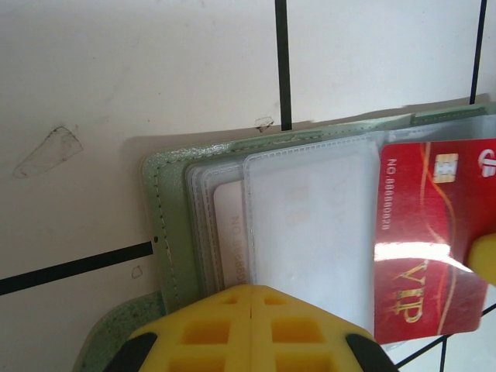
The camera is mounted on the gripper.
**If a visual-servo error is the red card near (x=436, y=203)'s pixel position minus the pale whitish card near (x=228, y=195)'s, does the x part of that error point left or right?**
Right.

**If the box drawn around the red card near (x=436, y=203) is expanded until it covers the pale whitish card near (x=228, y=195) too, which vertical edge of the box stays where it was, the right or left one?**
Right.

